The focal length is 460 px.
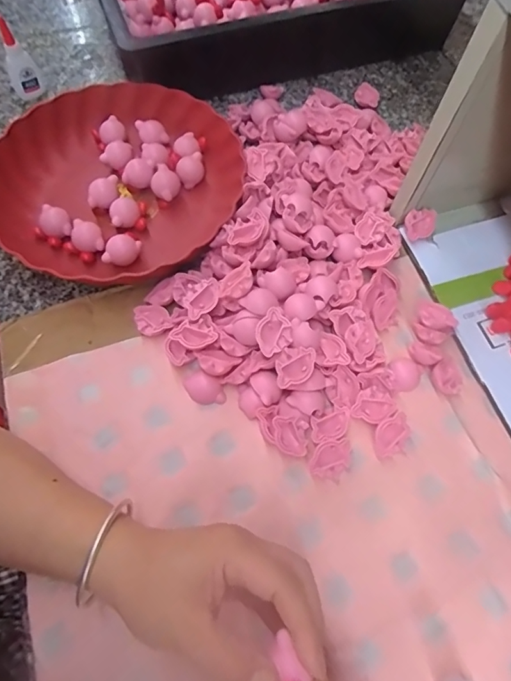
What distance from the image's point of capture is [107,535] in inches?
10.72

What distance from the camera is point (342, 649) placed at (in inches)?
12.31

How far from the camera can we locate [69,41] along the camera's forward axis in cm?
55.5

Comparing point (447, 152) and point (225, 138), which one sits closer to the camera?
point (447, 152)

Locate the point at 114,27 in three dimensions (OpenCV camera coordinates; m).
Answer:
(-0.141, -0.313, 0.435)

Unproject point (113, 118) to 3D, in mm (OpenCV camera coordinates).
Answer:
(-149, -234, 464)

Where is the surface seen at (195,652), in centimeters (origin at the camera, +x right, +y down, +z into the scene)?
(-2.9, 15.3, 23.7)

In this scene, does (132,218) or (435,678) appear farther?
(132,218)

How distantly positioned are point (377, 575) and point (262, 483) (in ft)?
0.328

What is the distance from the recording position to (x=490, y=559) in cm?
33.8

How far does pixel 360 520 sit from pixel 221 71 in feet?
1.667

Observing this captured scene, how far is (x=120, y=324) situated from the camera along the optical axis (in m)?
0.399

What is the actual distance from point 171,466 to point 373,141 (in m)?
0.391

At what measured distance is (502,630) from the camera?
12.77 inches

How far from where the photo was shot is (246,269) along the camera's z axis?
14.49 inches

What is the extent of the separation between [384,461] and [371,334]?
10.0 centimetres

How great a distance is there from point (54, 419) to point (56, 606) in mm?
127

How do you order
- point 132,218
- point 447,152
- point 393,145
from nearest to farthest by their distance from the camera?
point 447,152
point 132,218
point 393,145

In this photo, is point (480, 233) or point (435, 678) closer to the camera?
point (435, 678)

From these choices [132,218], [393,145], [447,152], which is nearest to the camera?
[447,152]

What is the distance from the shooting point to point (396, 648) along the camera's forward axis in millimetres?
317

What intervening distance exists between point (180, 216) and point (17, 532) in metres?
0.309

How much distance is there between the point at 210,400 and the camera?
0.374 meters
